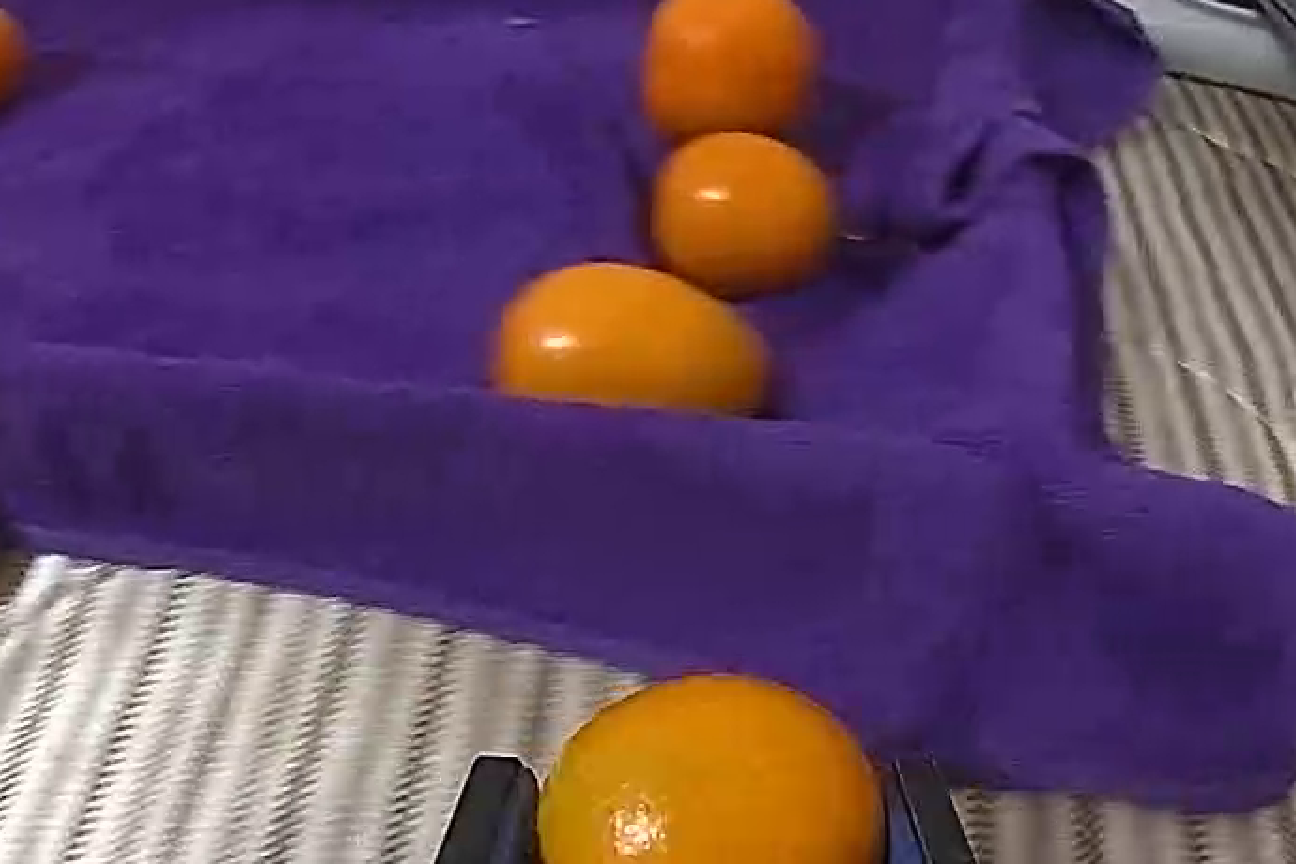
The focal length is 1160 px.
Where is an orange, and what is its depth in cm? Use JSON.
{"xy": [707, 825], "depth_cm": 10.1}
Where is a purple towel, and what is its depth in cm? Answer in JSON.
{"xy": [186, 308], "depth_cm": 21.5}
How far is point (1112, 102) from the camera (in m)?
0.27
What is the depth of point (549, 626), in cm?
16.7
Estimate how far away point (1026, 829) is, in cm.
15.1
